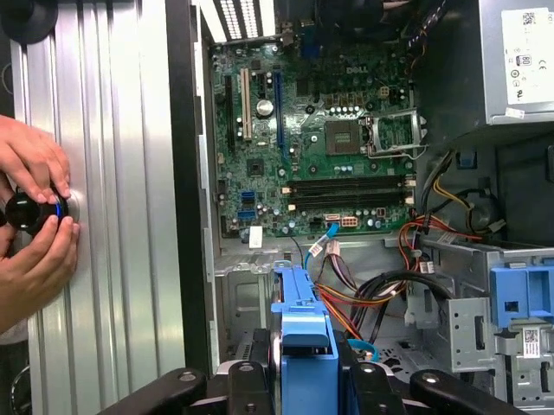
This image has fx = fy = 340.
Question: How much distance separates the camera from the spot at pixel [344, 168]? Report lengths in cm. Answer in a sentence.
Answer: The spot at pixel [344, 168] lies at roughly 41.7 centimeters from the camera.

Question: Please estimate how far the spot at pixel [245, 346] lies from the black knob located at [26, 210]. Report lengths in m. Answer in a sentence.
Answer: The black knob located at [26, 210] lies at a distance from the spot at pixel [245, 346] of about 0.310 meters.

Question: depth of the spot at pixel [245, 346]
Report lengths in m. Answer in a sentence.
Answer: The spot at pixel [245, 346] is at a depth of 0.423 meters.

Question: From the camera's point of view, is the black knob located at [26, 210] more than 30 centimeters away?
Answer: Yes.

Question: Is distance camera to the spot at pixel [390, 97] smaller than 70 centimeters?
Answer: Yes.

